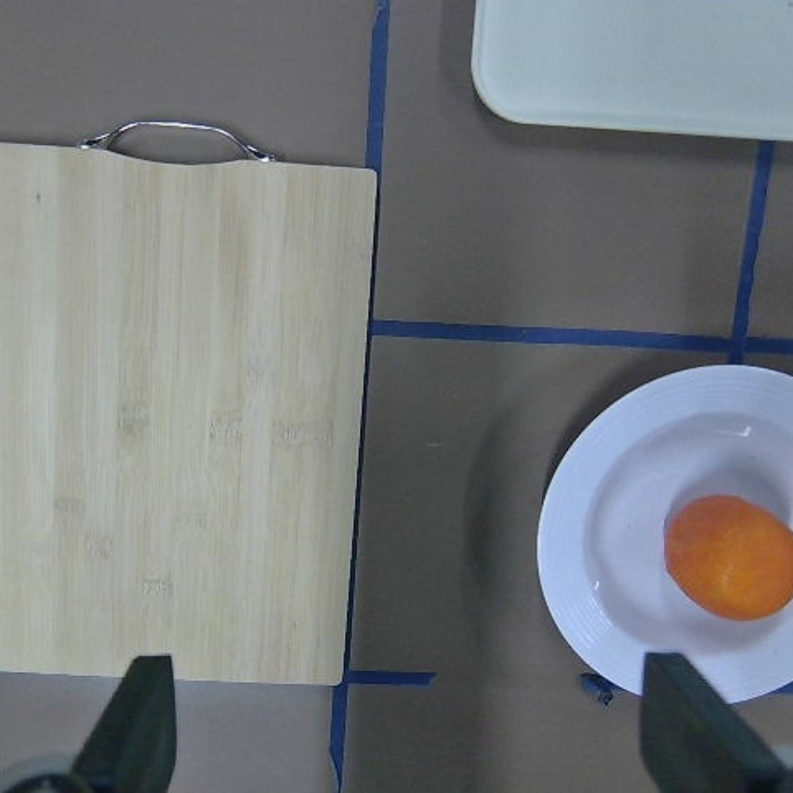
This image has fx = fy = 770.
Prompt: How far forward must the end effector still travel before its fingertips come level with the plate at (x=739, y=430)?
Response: It's 32.6 centimeters.

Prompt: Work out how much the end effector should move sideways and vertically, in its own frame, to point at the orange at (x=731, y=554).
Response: In the tool frame, pointing the fingers straight at the orange at (x=731, y=554) calls for a shift of 21.1 centimeters right and 6.4 centimeters down.

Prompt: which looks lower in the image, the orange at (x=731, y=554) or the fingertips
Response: The fingertips are lower in the image.

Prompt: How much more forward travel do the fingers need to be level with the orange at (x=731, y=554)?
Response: 28.0 centimeters along the approach axis.

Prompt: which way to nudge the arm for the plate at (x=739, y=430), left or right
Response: I'm going with right.

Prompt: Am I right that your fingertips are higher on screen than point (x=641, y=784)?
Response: Yes.

